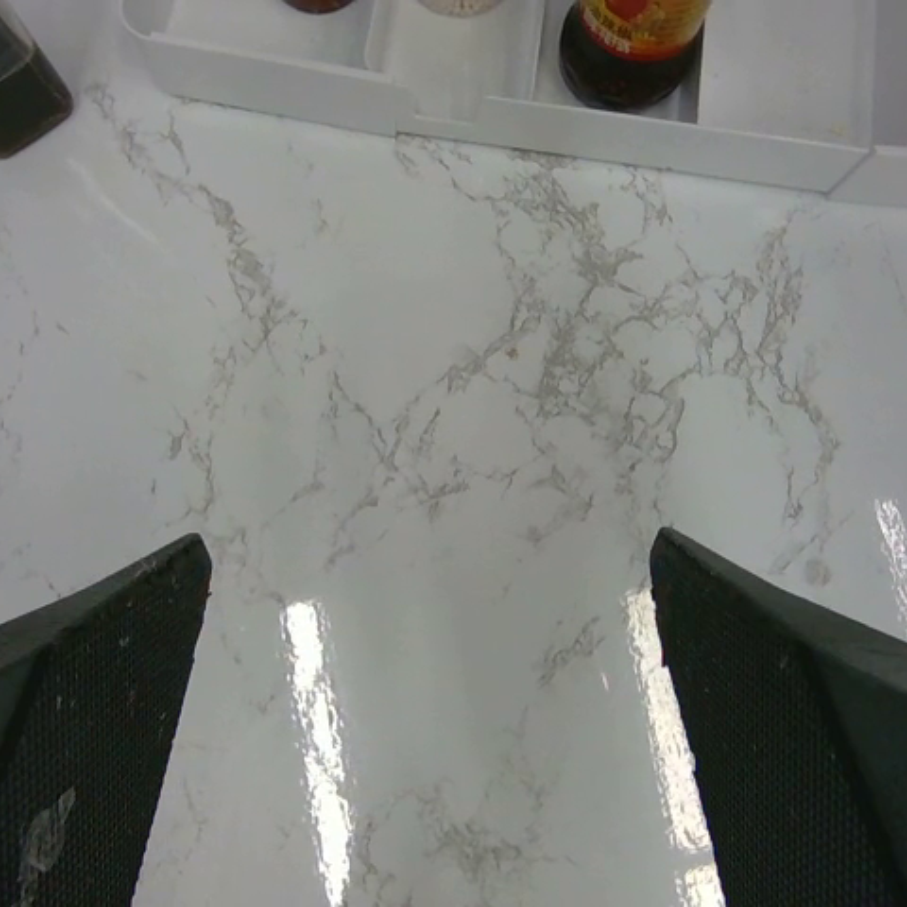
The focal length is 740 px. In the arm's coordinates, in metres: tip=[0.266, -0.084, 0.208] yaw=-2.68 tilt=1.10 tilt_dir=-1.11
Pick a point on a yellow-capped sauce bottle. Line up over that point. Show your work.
Yellow-capped sauce bottle: at (632, 51)
Where the gripper would land: (426, 592)
Gap right in the picture ~ 0.093 m
Gap up in the picture ~ 0.239 m
Picture right, in the arm's axes = (cos(yaw), sin(yaw)) = (cos(-2.68), sin(-2.68)) = (-0.895, -0.445)
Picture up, in the arm's axes = (-sin(yaw), cos(yaw)) = (0.445, -0.895)
Move = gap right * picture right + gap up * picture up = 0.093 * (-0.895, -0.445) + 0.239 * (0.445, -0.895) = (0.023, -0.255) m
New position = tip + move = (0.266, -0.084) + (0.023, -0.255) = (0.289, -0.339) m
Length of the move = sqrt(0.023**2 + (-0.255)**2) = 0.256 m
Already lined up (within 0.02 m)? 0.256 >= 0.02, so no
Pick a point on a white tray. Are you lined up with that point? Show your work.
White tray: at (849, 99)
Where the gripper would land: (426, 592)
Gap right in the picture ~ 0.222 m
Gap up in the picture ~ 0.253 m
Picture right, in the arm's axes = (cos(yaw), sin(yaw)) = (cos(-2.68), sin(-2.68)) = (-0.895, -0.445)
Picture up, in the arm's axes = (-sin(yaw), cos(yaw)) = (0.445, -0.895)
Move = gap right * picture right + gap up * picture up = 0.222 * (-0.895, -0.445) + 0.253 * (0.445, -0.895) = (-0.086, -0.325) m
New position = tip + move = (0.266, -0.084) + (-0.086, -0.325) = (0.180, -0.409) m
Length of the move = sqrt((-0.086)**2 + (-0.325)**2) = 0.336 m
Lined up (within 0.02 m)? 0.336 >= 0.02, so no
